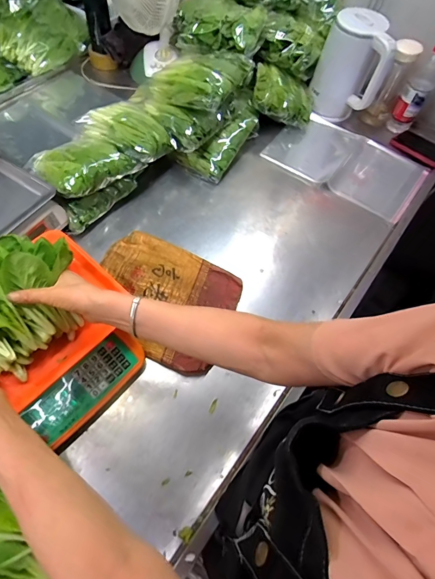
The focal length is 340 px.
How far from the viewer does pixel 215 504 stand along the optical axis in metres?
0.523

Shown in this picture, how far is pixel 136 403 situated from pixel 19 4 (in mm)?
1154

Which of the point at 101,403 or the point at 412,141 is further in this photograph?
the point at 412,141

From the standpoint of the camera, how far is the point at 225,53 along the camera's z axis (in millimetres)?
793

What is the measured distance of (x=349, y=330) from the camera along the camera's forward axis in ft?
1.074

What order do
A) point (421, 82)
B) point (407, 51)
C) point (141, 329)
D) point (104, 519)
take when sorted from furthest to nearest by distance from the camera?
point (421, 82) → point (407, 51) → point (141, 329) → point (104, 519)

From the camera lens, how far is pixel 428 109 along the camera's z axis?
91.1 cm

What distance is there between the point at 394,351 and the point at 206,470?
15.93 inches

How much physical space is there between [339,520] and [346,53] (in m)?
1.001

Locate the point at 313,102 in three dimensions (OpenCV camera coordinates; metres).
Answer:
(0.269, -0.528, 0.956)

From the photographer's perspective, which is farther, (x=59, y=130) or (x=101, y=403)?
(x=59, y=130)

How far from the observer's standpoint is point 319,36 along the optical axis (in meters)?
0.901

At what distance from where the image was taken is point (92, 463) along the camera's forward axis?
547 millimetres

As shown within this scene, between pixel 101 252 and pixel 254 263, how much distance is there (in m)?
0.344

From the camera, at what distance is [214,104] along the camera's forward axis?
0.727 meters

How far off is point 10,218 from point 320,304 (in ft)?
2.134

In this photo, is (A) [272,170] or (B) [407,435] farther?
(A) [272,170]

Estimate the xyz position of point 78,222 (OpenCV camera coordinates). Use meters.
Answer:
(-0.302, -0.145, 0.713)

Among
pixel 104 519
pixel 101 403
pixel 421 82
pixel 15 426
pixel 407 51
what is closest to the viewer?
pixel 104 519

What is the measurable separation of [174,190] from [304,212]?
1.096 ft

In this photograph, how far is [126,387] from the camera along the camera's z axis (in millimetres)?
602

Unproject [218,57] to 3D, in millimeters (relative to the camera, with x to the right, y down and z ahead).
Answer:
(2, -558, 793)

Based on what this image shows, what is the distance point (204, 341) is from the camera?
406mm
